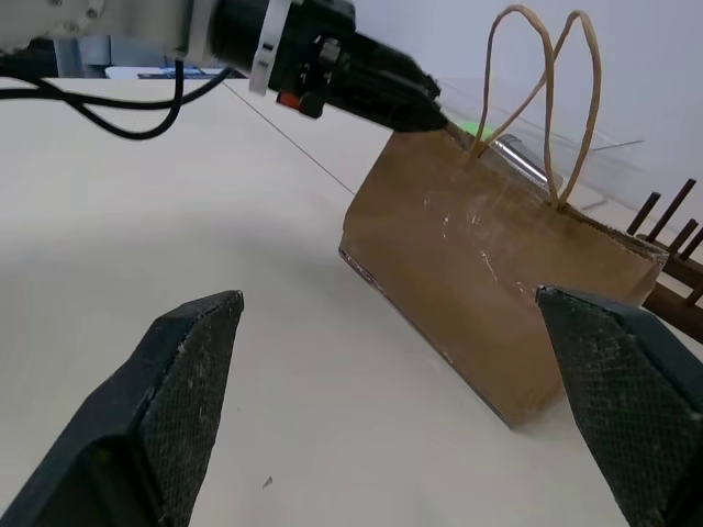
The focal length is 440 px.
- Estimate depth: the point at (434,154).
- Approx. 0.307 m.
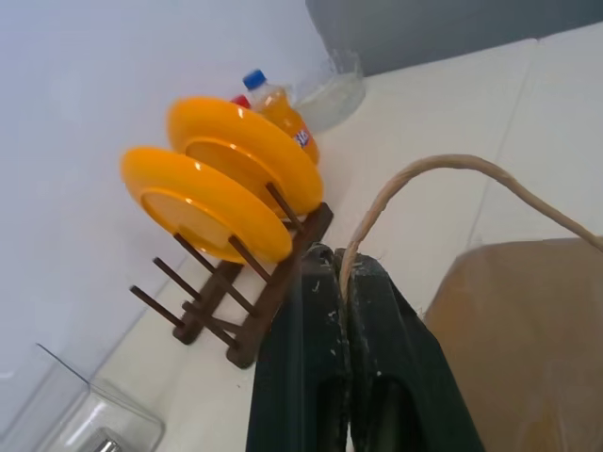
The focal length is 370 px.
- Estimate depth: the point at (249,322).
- Approx. 0.378 m.
